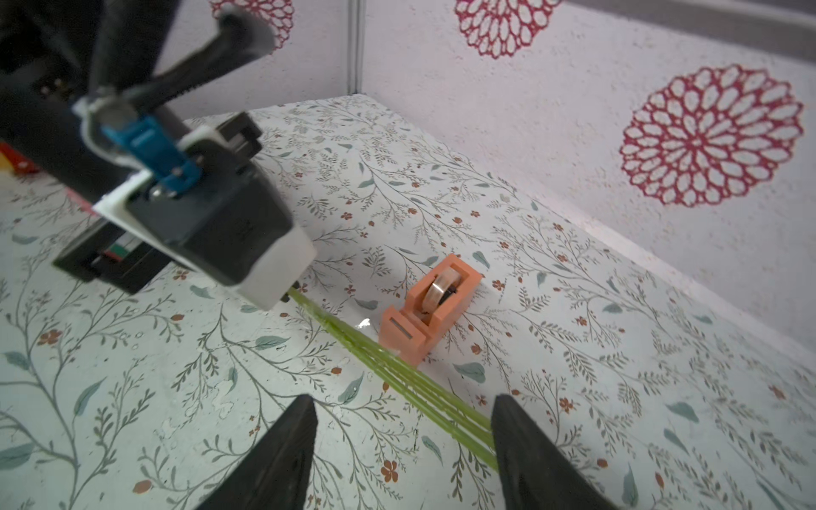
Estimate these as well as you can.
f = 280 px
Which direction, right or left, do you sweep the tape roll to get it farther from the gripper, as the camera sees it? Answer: right
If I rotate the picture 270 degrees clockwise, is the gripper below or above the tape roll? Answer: below
